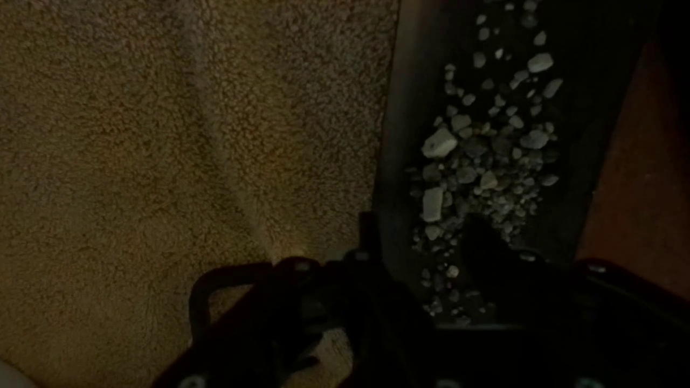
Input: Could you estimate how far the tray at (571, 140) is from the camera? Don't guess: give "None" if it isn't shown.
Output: 17.9 centimetres.
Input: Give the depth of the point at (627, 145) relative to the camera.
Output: 19.6 centimetres.
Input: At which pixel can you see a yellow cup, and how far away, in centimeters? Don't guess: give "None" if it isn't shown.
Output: None
